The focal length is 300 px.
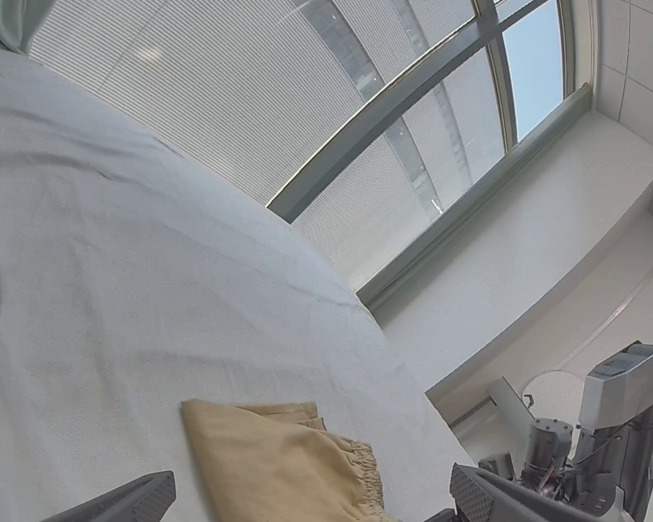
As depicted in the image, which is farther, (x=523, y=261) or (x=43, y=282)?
(x=523, y=261)

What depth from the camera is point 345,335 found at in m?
0.832

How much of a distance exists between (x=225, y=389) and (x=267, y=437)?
0.281 feet

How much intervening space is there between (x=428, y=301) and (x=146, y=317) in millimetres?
2052

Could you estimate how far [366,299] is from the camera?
2137mm

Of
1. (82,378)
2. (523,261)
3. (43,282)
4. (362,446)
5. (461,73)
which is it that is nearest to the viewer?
(82,378)

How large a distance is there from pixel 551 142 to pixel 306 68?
77.36 inches

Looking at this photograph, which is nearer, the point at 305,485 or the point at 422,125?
the point at 305,485

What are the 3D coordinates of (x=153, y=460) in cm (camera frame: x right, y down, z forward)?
(-13.8, 15.3, 17.4)

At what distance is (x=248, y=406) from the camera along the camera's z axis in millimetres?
308

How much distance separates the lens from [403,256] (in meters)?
2.111

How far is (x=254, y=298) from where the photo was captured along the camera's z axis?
54.3 cm

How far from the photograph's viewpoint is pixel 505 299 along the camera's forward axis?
1.844 metres

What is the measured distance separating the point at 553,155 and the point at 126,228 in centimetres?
268.3

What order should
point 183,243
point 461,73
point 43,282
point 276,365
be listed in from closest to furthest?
point 43,282, point 276,365, point 183,243, point 461,73

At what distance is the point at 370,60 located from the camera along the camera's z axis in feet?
4.349

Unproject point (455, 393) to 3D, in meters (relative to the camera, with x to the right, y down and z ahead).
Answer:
(1.165, 1.124, 2.320)

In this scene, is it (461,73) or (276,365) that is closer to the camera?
(276,365)

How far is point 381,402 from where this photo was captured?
63.6 cm

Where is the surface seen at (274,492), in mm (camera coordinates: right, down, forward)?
(-42, 190, 194)

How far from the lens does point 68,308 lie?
214 millimetres

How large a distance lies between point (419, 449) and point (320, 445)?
0.449 meters

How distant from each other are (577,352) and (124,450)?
2.959 metres
